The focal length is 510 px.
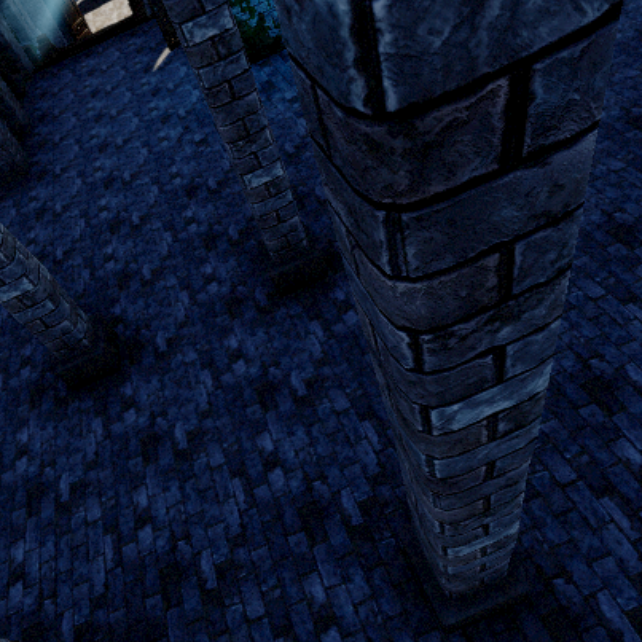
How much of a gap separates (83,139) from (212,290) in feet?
21.6

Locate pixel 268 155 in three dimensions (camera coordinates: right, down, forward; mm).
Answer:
(-575, -1765, 5281)

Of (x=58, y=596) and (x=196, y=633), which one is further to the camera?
(x=58, y=596)

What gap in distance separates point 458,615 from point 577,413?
2.26m

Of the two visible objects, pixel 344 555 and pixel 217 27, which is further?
pixel 344 555

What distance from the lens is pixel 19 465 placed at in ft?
19.9

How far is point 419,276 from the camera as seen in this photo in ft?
3.75

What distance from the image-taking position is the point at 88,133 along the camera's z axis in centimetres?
1105

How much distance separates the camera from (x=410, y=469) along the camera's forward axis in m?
2.54

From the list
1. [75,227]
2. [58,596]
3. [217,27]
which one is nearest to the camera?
[217,27]

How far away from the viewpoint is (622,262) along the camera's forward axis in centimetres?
610

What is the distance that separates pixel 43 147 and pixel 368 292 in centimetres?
1253

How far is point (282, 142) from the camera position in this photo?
899 cm

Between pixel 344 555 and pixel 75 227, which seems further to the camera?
pixel 75 227

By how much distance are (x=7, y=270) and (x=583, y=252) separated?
645 cm

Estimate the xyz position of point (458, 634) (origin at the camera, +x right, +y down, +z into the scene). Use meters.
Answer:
(1.04, 2.46, 4.36)

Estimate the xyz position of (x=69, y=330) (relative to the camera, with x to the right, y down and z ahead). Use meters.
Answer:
(-3.10, 0.11, 5.93)

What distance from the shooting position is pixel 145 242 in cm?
815

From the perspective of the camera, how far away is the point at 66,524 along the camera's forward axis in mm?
5495

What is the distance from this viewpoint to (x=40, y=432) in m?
6.30

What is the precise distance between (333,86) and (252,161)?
4.64 metres

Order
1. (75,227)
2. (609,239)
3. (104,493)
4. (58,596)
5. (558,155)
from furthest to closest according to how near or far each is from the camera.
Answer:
(75,227) → (609,239) → (104,493) → (58,596) → (558,155)

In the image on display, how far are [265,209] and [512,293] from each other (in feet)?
15.6
